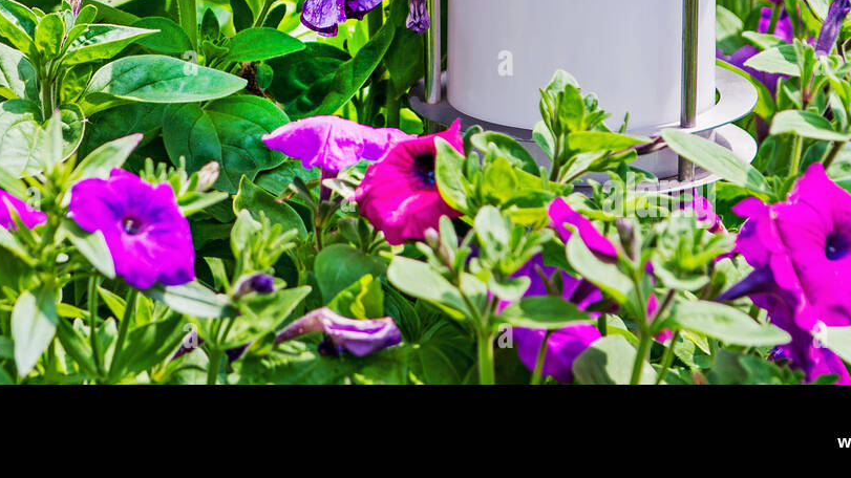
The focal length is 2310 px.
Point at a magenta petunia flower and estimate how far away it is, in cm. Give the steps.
Position in the image: (822, 264)
Endpoints: (791, 191), (849, 378)
Apparent size = sqrt((849 - 791)^2 + (378 - 191)^2) = 196 px
Real size ≈ 6.1 cm
Distance from the camera = focal length * real size / apparent size = 2310 * 6.1 / 196 = 71.9 cm
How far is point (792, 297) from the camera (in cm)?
71.8
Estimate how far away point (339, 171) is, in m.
0.782
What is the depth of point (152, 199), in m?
0.712
